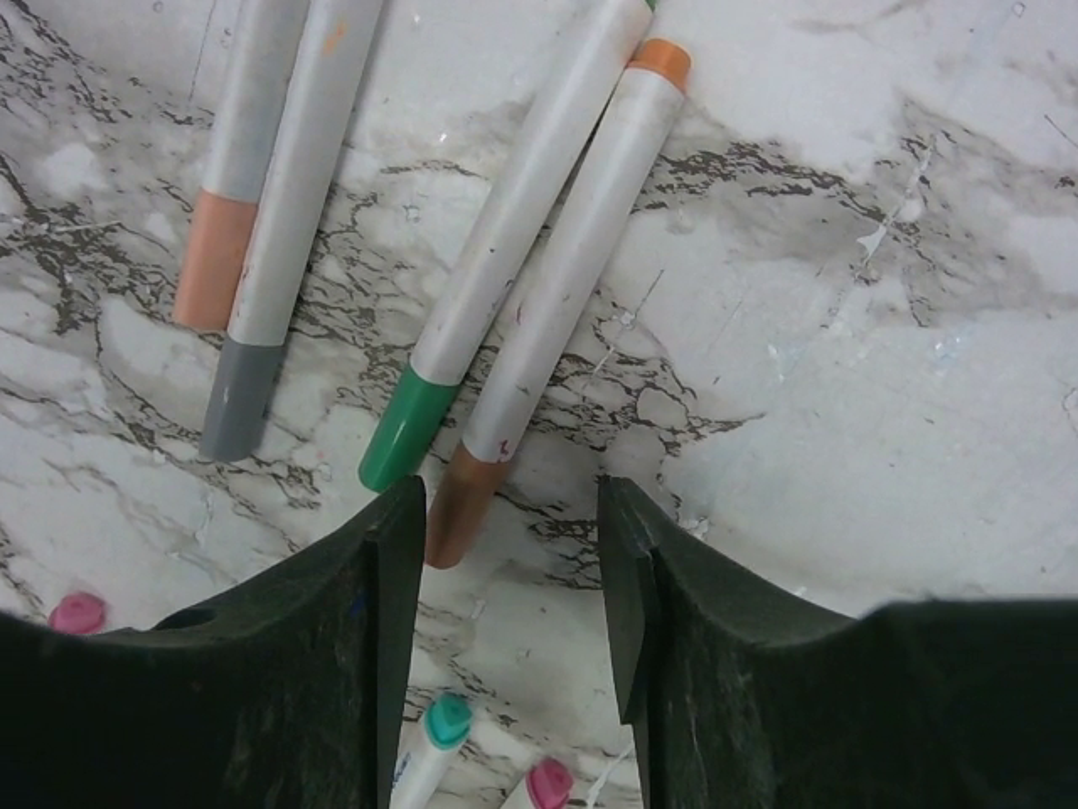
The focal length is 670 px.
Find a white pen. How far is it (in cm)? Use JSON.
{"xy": [339, 32], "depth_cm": 12.8}
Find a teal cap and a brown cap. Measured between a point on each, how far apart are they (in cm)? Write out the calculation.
Teal cap: at (447, 720), depth ≈ 17.2 cm
Brown cap: at (661, 58), depth ≈ 12.8 cm
Gap in the image plane ≈ 15.7 cm
Depth gap = 17.2 − 12.8 = 4.4 cm
Total distance = √(gap in the image plane² + depth gap²) = √(15.7² + 4.4²) = 16.3 cm
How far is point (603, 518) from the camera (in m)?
0.135
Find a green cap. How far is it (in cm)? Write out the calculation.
Location: (421, 403)
Edge pixels: (381, 422), (430, 444)
Span in the image = √((430 − 381)² + (444 − 422)²) = 54 px
Actual span ≈ 1.2 cm
Depth = focal length × actual span ÷ span in the image = 670 × 1.2 ÷ 54 = 14.9 cm
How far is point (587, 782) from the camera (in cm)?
18.2
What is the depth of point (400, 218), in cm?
14.7
